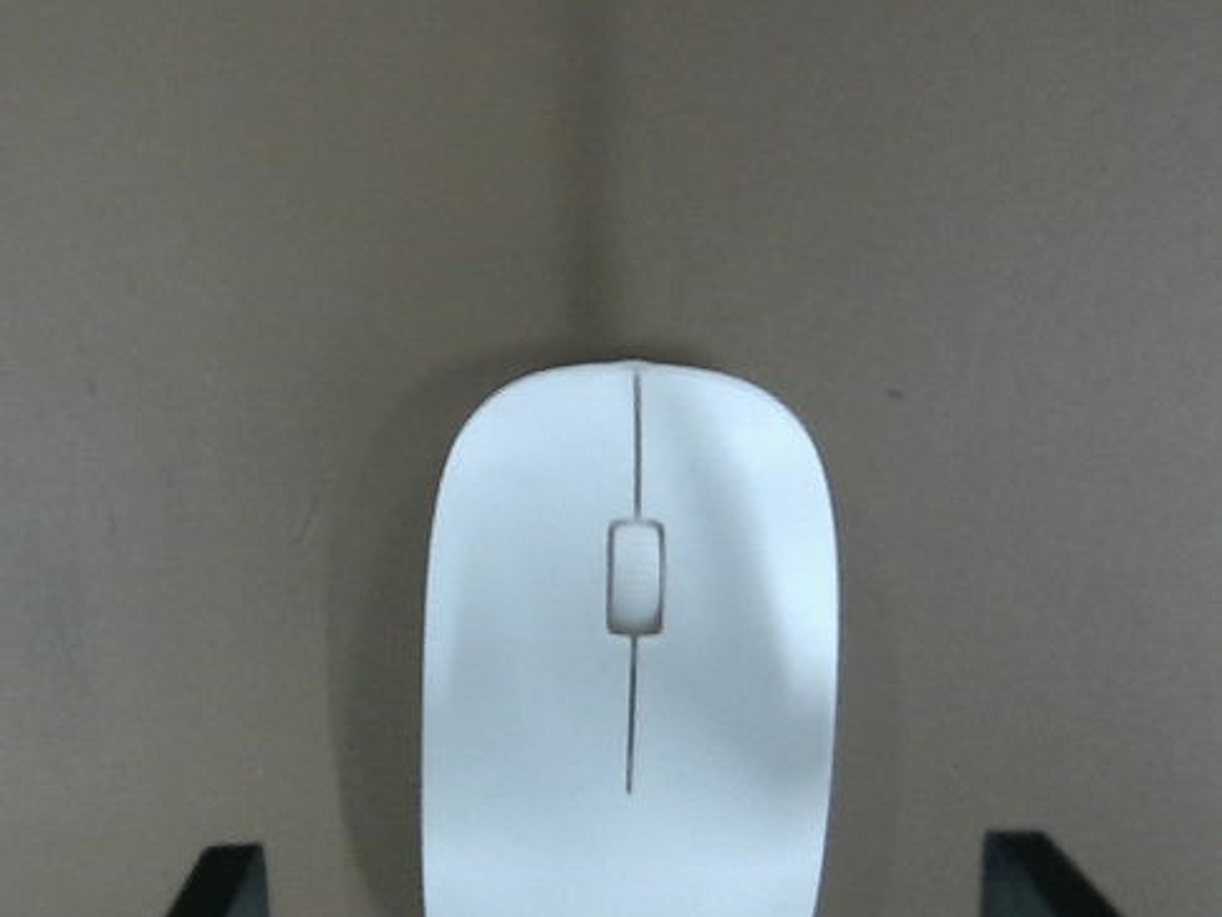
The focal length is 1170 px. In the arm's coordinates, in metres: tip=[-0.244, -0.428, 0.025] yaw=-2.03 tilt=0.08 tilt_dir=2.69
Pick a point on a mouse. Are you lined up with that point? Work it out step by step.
Mouse: pixel (634, 574)
Spot straight below the gripper: (610, 814)
Error right in the image ≈ 0.004 m
Error up in the image ≈ 0.038 m
Image right, in the arm's axes = (cos(yaw), sin(yaw)) = (cos(-2.03), sin(-2.03)) = (-0.443, -0.896)
Image up, in the arm's axes = (-sin(yaw), cos(yaw)) = (0.896, -0.443)
Move = error right × image right + error up × image up = 0.004 × (-0.443, -0.896) + 0.038 × (0.896, -0.443) = (0.032, -0.020) m
New position = tip + move = (-0.244, -0.428) + (0.032, -0.020) = (-0.212, -0.448) m
Length of the move = √(0.032² + (-0.020)²) = 0.038 m
Lined up (within 0.02 m)? 0.038 ≥ 0.02, so no
